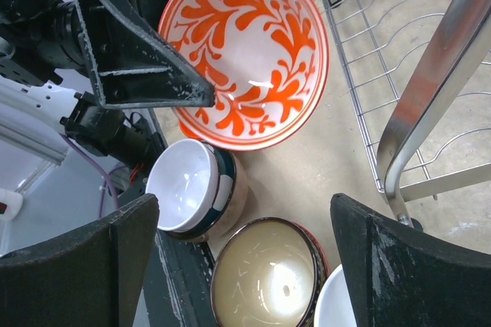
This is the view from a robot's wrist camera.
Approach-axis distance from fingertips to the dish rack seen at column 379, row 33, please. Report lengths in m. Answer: 0.307 metres.
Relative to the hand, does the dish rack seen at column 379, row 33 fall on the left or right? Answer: Right.
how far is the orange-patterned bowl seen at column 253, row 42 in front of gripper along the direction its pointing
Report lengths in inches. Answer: 4.7 inches.
